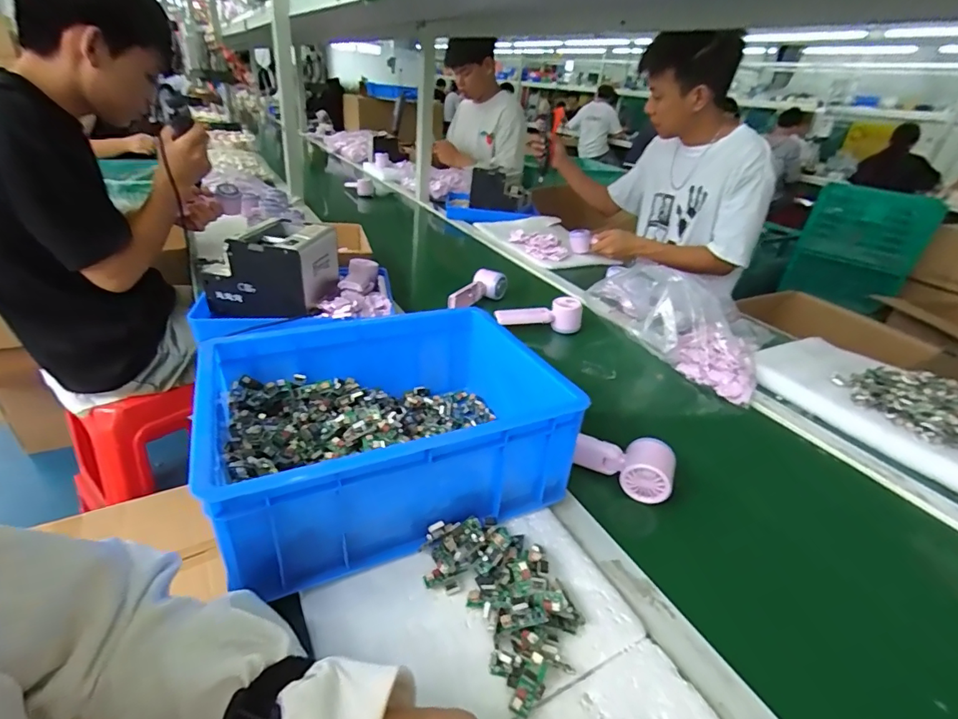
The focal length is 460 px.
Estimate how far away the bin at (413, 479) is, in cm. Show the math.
Endpoints: (206, 517), (584, 391)
Physical size ~ 43.1 cm
Apparent size = sqrt((584 - 206)**2 + (517 - 391)**2) = 398 px
Depth = focal length * physical size / apparent size = 460 * 43.1 / 398 = 49.8 cm
